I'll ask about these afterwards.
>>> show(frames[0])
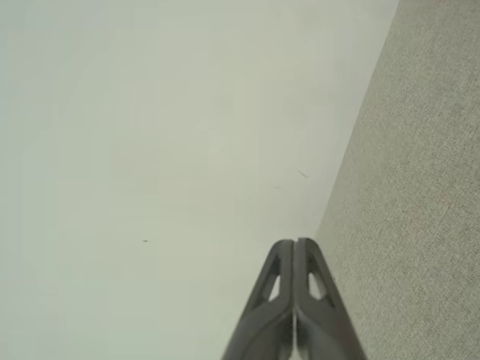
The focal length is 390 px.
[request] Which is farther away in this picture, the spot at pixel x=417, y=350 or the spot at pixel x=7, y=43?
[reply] The spot at pixel x=7, y=43
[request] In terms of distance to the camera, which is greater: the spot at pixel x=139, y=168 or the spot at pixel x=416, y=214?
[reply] The spot at pixel x=139, y=168
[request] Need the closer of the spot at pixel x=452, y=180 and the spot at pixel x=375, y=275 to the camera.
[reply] The spot at pixel x=452, y=180
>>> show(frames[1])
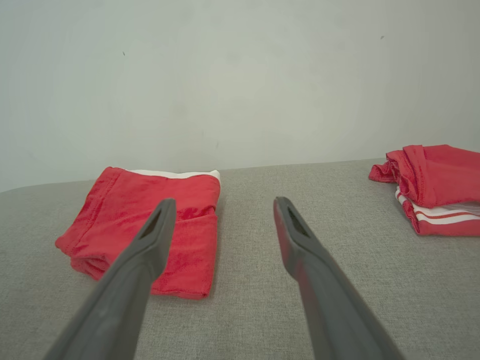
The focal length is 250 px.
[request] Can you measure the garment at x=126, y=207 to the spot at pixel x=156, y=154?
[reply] 43.2 centimeters
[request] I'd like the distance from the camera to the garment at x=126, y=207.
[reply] 26.5 centimeters
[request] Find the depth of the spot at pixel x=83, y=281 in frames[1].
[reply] 24.1 centimeters
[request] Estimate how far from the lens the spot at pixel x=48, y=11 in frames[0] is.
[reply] 51.2 centimeters
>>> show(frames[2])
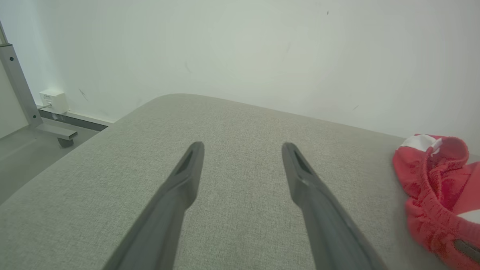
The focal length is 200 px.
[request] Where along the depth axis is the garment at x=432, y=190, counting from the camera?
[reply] 24.8 centimeters
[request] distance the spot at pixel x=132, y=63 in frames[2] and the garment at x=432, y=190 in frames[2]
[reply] 84.1 centimeters
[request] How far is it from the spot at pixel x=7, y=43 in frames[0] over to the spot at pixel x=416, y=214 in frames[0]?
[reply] 50.7 centimeters
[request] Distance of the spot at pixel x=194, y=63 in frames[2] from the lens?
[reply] 65.3 centimeters
